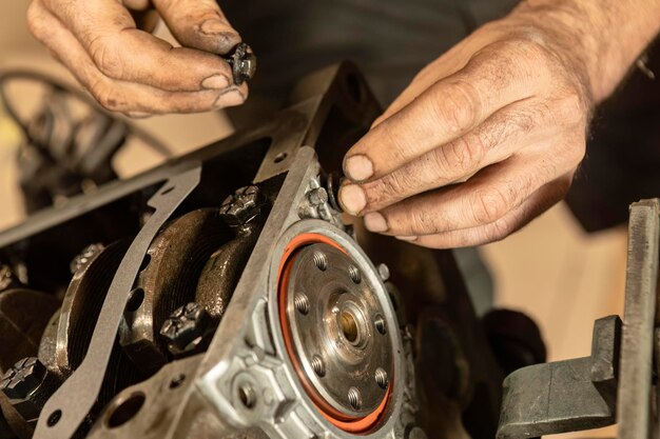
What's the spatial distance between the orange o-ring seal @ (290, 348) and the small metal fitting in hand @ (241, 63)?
About 16.9cm
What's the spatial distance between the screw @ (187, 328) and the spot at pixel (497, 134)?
About 19.6cm
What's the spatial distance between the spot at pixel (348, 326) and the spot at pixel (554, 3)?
About 25.8cm
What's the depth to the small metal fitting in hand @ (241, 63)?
About 65.8cm
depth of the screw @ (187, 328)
About 56.5cm
